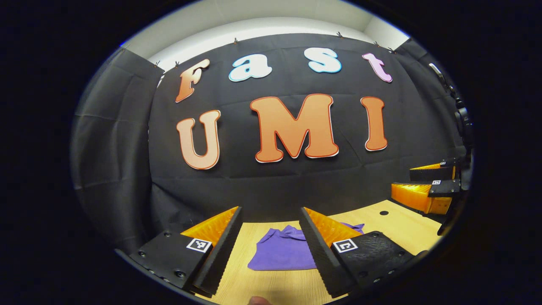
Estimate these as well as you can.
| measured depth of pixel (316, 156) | 60.0 centimeters |
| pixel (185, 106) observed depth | 66.5 centimeters |
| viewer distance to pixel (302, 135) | 59.5 centimeters |
